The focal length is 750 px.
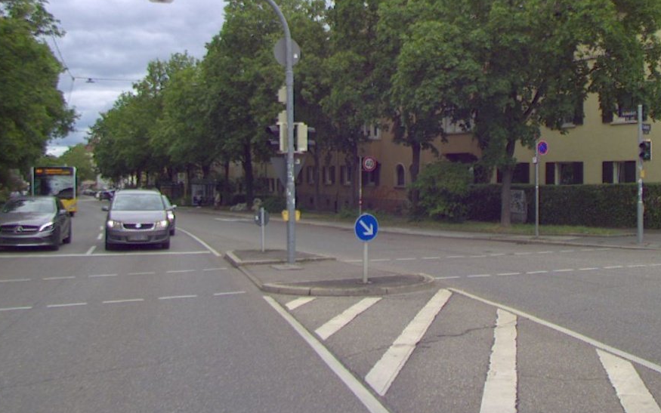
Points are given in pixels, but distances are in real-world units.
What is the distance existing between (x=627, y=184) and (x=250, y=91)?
1144 inches

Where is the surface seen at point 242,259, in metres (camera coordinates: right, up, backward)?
(-1.83, -1.06, -15.77)

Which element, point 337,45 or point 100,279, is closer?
point 100,279

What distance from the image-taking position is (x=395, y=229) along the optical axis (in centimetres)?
2870

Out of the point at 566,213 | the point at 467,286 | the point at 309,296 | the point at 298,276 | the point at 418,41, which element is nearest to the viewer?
the point at 309,296

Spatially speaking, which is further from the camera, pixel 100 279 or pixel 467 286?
pixel 100 279

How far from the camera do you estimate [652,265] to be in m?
14.6

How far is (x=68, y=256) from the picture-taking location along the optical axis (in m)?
18.3

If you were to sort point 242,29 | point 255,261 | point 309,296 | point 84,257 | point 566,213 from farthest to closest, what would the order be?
point 242,29 → point 566,213 → point 84,257 → point 255,261 → point 309,296

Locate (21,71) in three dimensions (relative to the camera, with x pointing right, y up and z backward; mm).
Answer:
(-13560, 5725, -33308)

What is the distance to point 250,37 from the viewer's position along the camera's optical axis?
51.3 metres

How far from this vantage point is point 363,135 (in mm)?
39983

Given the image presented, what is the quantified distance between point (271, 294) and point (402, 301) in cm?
209

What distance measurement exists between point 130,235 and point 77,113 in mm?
58341

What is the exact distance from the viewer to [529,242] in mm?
22175

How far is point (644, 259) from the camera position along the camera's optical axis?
1613cm

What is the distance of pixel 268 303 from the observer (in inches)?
397

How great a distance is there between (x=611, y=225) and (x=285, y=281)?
18906 mm

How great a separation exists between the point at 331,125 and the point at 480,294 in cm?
3091

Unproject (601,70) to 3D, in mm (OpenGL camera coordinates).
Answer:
(8630, 4152, -23435)

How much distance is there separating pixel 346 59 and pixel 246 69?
53.6 feet

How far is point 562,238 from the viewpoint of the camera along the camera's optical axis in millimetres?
22307

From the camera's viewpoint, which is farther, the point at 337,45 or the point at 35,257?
the point at 337,45
